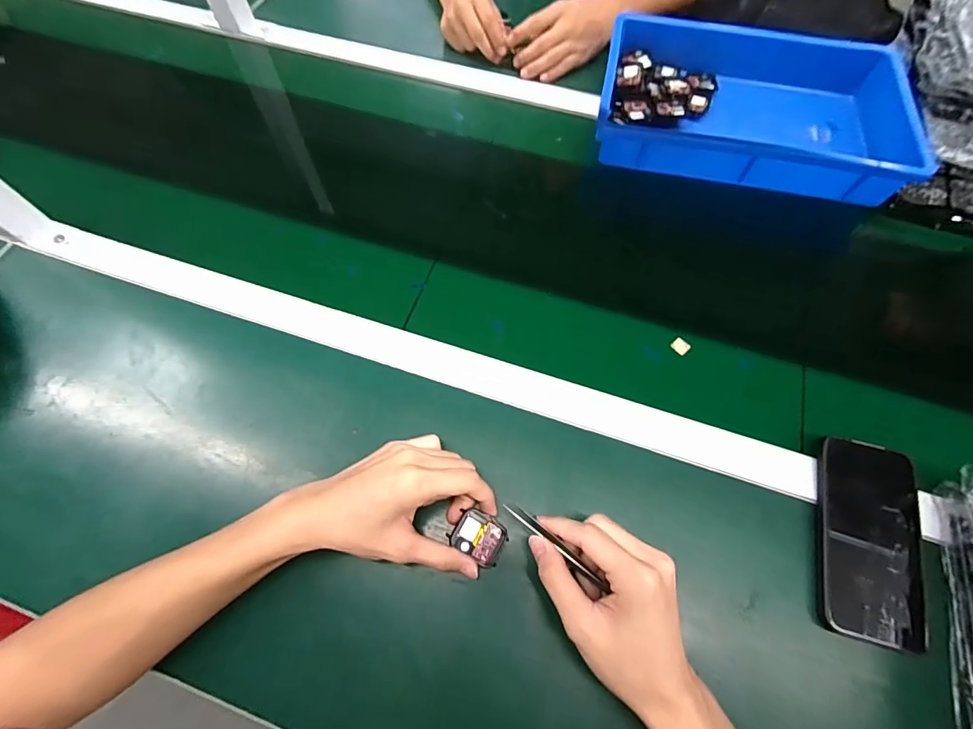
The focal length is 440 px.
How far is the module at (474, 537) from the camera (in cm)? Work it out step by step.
Opposite edges: (457, 523), (501, 551)
Physical size ≈ 4.5 cm
Size in the image = √((501 - 457)² + (551 - 523)²) = 52 px
Distance from the camera = focal length × physical size / size in the image = 440 × 4.5 / 52 = 38.1 cm
